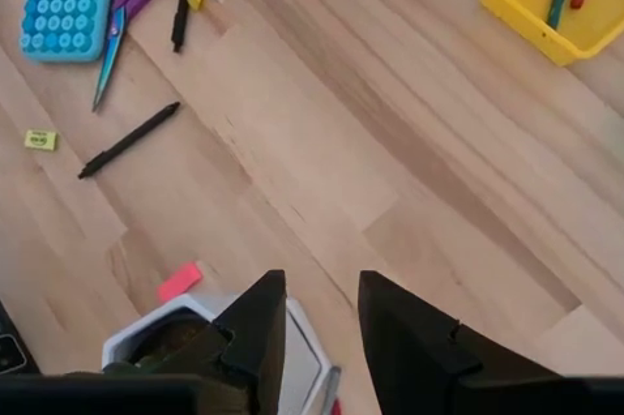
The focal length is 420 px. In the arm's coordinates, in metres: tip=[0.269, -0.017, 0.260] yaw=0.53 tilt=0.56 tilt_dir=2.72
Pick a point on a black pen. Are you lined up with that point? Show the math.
Black pen: at (99, 161)
Spot straight below the gripper: (407, 262)
Gap right in the picture ≈ -0.320 m
Gap up in the picture ≈ 0.107 m
Picture right, in the arm's axes = (cos(yaw), sin(yaw)) = (cos(0.53), sin(0.53)) = (0.863, 0.506)
Picture up, in the arm's axes = (-sin(yaw), cos(yaw)) = (-0.506, 0.863)
Move = gap right × picture right + gap up × picture up = -0.320 × (0.863, 0.506) + 0.107 × (-0.506, 0.863) = (-0.330, -0.070) m
Goal = tip + move = (0.269, -0.017) + (-0.330, -0.070) = (-0.061, -0.087) m
Length of the move = √((-0.330)² + (-0.070)²) = 0.337 m
Lined up (within 0.02 m)? 0.337 ≥ 0.02, so no
